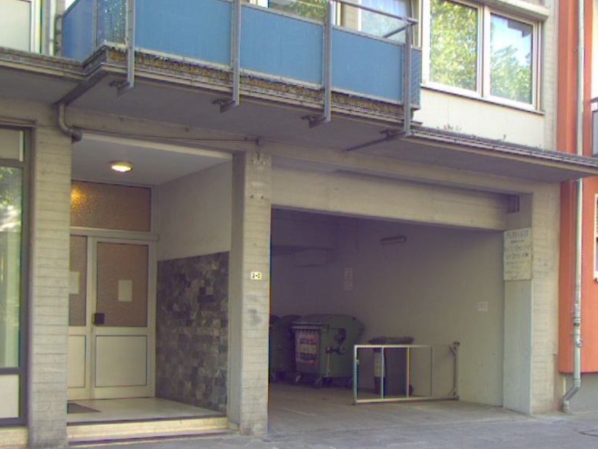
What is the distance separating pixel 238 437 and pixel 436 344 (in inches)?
244

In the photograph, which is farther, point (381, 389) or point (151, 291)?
point (381, 389)

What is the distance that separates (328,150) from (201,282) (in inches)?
92.6

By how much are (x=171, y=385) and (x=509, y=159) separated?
5.78 m

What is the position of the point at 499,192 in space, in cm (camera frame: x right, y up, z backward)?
(324, 46, -1300)

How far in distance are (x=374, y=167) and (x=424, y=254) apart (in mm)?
3976

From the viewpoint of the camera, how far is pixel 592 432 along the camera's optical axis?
10.4 metres

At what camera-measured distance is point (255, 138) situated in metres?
9.68

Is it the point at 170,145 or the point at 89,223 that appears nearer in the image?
the point at 170,145

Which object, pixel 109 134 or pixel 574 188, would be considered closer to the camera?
pixel 109 134

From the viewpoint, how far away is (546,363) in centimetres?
1254

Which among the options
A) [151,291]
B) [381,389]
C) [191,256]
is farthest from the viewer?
[381,389]

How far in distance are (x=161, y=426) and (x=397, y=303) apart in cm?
714

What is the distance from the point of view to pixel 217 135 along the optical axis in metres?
9.45

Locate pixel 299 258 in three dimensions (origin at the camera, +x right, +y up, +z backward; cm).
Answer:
(-1, -74, -1732)

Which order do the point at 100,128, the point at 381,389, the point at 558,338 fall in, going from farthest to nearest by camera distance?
the point at 381,389 → the point at 558,338 → the point at 100,128

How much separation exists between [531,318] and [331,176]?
4.07 metres

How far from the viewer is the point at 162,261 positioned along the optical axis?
1113 centimetres

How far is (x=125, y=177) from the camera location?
11.3 meters

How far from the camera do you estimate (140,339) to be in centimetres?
1120

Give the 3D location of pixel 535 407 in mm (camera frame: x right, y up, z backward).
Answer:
(3708, -2779, -12261)

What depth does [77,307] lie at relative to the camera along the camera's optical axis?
10.7 meters

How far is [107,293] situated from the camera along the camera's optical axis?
36.0ft
